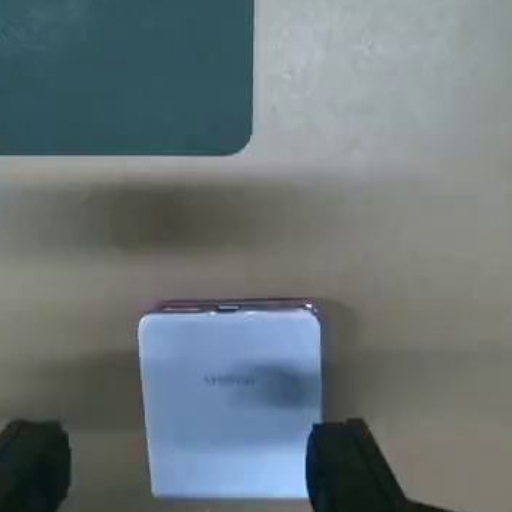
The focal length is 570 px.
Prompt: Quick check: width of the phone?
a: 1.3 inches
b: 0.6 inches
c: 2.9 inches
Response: c

